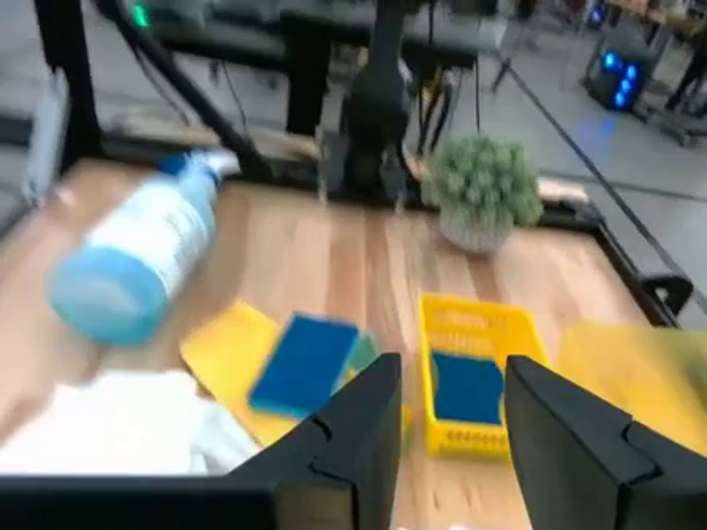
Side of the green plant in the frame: right.
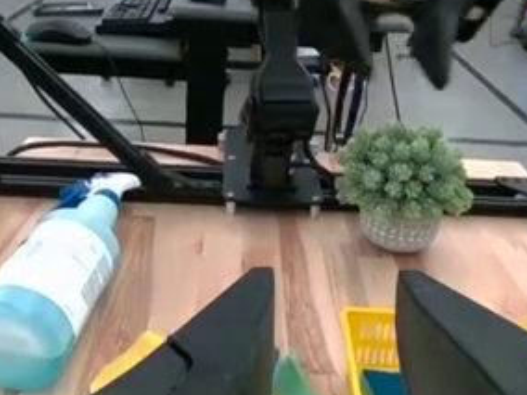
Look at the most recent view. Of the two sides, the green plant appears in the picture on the right.
